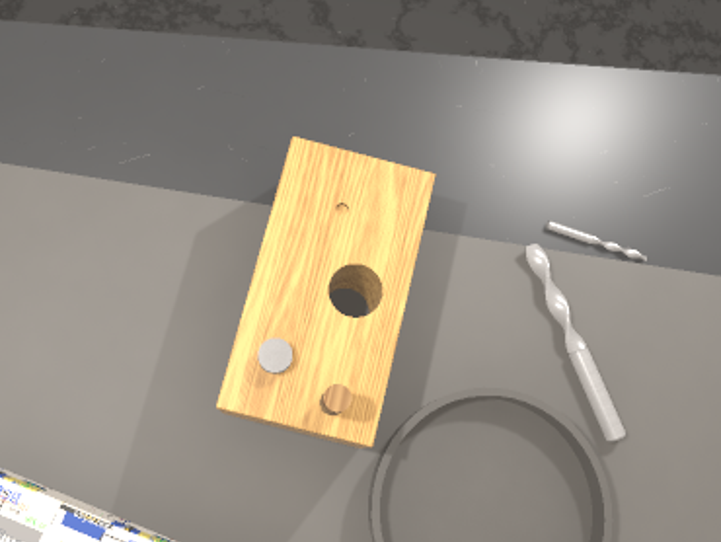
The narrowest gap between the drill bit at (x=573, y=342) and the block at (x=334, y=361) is 2.9 inches.
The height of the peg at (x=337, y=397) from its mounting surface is 1.4 inches.
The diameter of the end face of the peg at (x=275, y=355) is 0.7 inches.
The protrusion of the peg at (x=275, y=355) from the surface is 0.3 inches.
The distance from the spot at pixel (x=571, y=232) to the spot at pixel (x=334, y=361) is 7.7 inches.
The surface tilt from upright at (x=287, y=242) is 90°.
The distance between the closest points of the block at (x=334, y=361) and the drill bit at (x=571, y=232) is 3.4 inches.
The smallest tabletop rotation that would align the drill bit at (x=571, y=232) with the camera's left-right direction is 18°.
